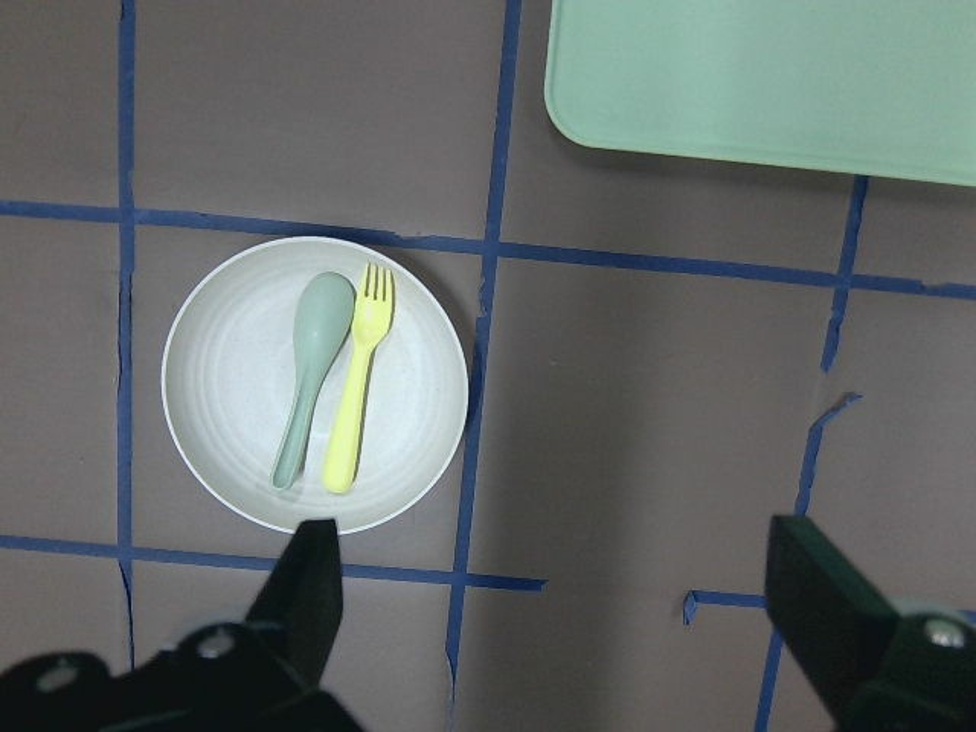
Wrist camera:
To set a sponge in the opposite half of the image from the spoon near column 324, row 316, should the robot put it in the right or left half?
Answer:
right
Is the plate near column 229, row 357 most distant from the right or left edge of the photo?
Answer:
right
